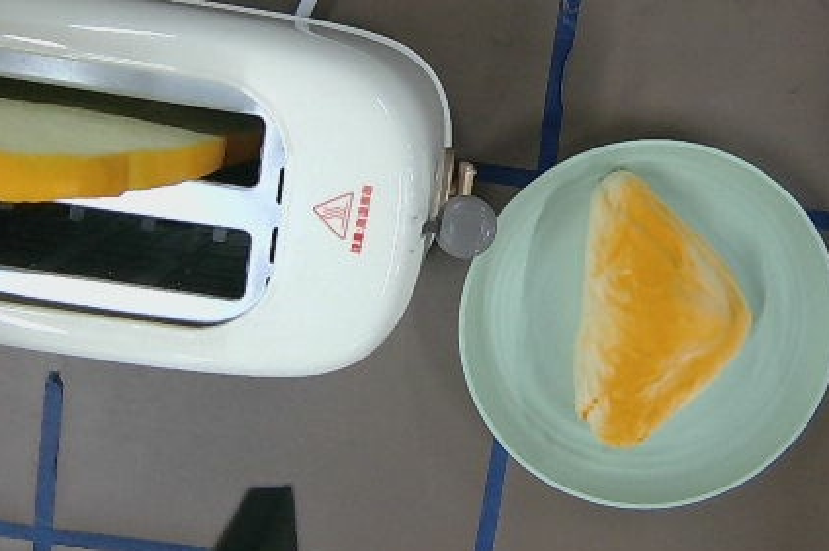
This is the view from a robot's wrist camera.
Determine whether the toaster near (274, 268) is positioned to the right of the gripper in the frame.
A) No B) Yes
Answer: A
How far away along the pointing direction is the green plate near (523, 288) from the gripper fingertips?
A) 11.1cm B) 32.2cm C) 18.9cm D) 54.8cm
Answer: B
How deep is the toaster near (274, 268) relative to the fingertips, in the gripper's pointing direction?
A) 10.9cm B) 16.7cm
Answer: B
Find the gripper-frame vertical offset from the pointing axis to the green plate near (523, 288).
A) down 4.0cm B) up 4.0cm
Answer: A
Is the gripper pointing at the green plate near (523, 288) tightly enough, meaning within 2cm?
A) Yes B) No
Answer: B
